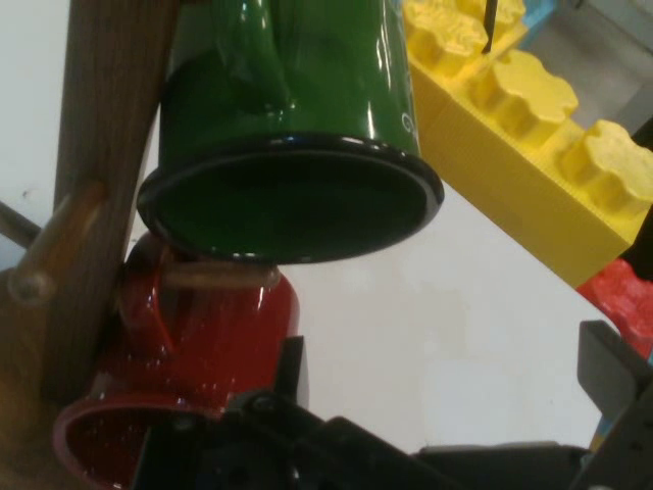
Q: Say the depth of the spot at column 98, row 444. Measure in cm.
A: 27.5 cm
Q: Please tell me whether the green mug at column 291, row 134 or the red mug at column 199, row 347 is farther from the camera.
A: the red mug
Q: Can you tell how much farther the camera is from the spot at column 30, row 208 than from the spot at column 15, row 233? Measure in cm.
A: 17.7 cm
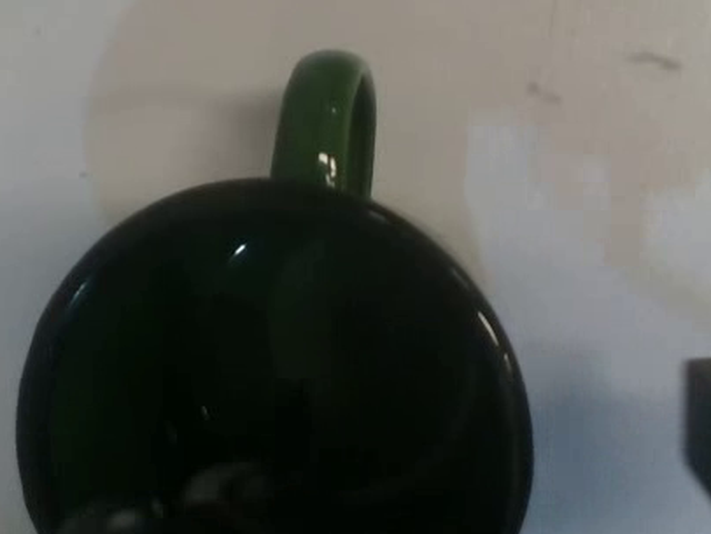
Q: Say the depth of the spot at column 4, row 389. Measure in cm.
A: 26.1 cm
